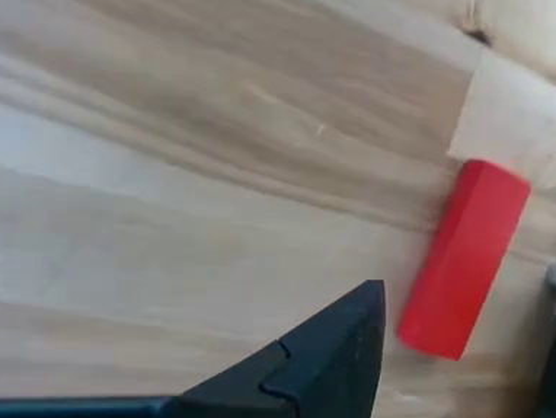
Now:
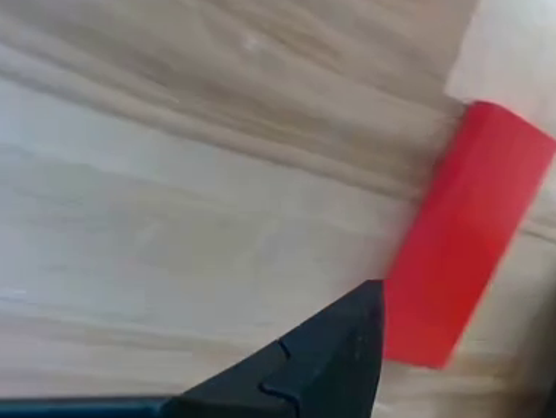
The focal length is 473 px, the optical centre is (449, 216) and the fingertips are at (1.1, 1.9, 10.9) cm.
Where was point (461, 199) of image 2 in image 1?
[464, 231]
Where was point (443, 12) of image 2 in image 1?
[444, 100]
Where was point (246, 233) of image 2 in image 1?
[310, 263]
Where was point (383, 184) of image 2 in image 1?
[407, 222]
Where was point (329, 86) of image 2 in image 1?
[370, 155]
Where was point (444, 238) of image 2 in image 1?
[455, 258]
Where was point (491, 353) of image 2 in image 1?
[492, 352]
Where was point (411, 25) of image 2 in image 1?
[423, 110]
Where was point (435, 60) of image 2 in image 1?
[441, 133]
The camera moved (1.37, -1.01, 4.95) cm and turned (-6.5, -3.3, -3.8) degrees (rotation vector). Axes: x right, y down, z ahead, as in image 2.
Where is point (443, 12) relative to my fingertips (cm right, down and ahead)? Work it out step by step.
Same point in image 1: (444, 100)
Lens distortion: small
Without the rotation = (444, 100) rotated by (6.5, 3.3, 3.8) degrees = (481, 42)
Shift in x = 481 − 443 = 38 px
Pixels from centre = 481 − 449 = 32 px
Depth = (focal length × move right − pixels from centre × move ahead) ÷ shift = (473 × 1.37 − 32 × 4.95) ÷ 38 = (648.01 − 158.4) ÷ 38 = 489.61 ÷ 38 = 12.9 cm
Right of the camera = (x − centre x) × depth ÷ focal length = (443 − 449) × 12.9 ÷ 473 = -0.2 cm
Down from the camera = (y − centre y) × depth ÷ focal length = (12 − 216) × 12.9 ÷ 473 = -5.6 cm
From the fingertips = (right, down, depth) − fingertips = (-0.2, -5.6, 12.9) − (1.1, 1.9, 10.9) = (-1.3, -7.5, 2.0) cm
Would the fingertips close on that exact spot? no
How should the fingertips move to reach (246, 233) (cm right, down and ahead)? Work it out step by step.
Same point in image 1: (310, 263)
Lens distortion: small
Without the rotation = (310, 263) rotated by (6.5, 3.3, 3.8) degrees = (339, 201)
Shift in x = 339 − 246 = 93 px
Pixels from centre = 339 − 449 = -110 px
Depth = (focal length × move right − pixels from centre × move ahead) ÷ shift = (473 × 1.37 − (-110) × 4.95) ÷ 93 = (648.01 − (-544.5)) ÷ 93 = 1192.51 ÷ 93 = 12.8 cm
Right of the camera = (x − centre x) × depth ÷ focal length = (246 − 449) × 12.8 ÷ 473 = -5.5 cm
Down from the camera = (y − centre y) × depth ÷ focal length = (233 − 216) × 12.8 ÷ 473 = 0.5 cm
From the fingertips = (right, down, depth) − fingertips = (-5.5, 0.5, 12.8) − (1.1, 1.9, 10.9) = (-6.6, -1.4, 1.9) cm
Would the fingertips close on that exact spot? no
